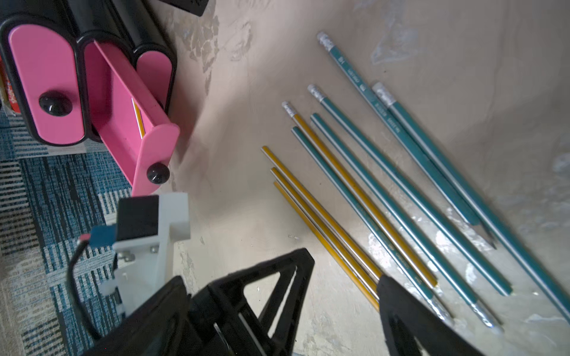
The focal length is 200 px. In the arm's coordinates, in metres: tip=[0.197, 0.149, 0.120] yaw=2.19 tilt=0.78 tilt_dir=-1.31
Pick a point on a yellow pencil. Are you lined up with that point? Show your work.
Yellow pencil: at (406, 251)
Going straight down, the gripper lands at: (365, 221)
Gap right in the image ≈ 0.032 m
Gap up in the image ≈ -0.014 m
Image right, in the arm's axes = (cos(yaw), sin(yaw)) = (cos(2.19), sin(2.19)) = (-0.580, 0.814)
Image up, in the arm's axes = (-sin(yaw), cos(yaw)) = (-0.814, -0.580)
Move = gap right * image right + gap up * image up = 0.032 * (-0.580, 0.814) + (-0.014) * (-0.814, -0.580) = (-0.007, 0.034) m
New position = tip + move = (0.197, 0.149) + (-0.007, 0.034) = (0.190, 0.183) m
Distance to move = sqrt((-0.007)^2 + 0.034^2) = 0.035 m
Lined up (within 0.02 m)? 0.035 >= 0.02, so no
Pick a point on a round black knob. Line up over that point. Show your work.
Round black knob: at (56, 104)
Going straight down, the gripper lands at: (365, 221)
Gap right in the image ≈ -0.360 m
Gap up in the image ≈ 0.099 m
Image right, in the arm's axes = (cos(yaw), sin(yaw)) = (cos(2.19), sin(2.19)) = (-0.580, 0.814)
Image up, in the arm's axes = (-sin(yaw), cos(yaw)) = (-0.814, -0.580)
Move = gap right * image right + gap up * image up = -0.360 * (-0.580, 0.814) + 0.099 * (-0.814, -0.580) = (0.128, -0.350) m
New position = tip + move = (0.197, 0.149) + (0.128, -0.350) = (0.325, -0.201) m
Distance to move = sqrt(0.128^2 + (-0.350)^2) = 0.373 m
Already lined up (within 0.02 m)? 0.373 >= 0.02, so no
